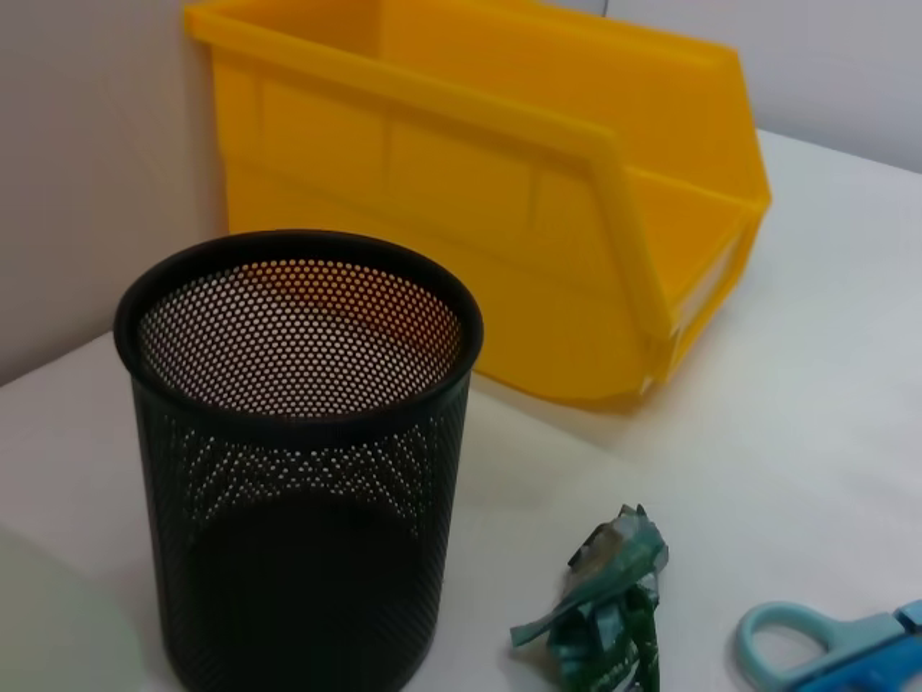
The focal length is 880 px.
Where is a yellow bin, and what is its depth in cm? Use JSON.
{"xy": [565, 154], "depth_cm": 28.7}
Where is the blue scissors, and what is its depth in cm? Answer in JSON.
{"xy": [872, 655], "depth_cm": 26.0}
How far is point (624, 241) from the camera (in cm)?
29.0
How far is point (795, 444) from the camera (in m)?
0.352
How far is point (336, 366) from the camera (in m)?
0.255
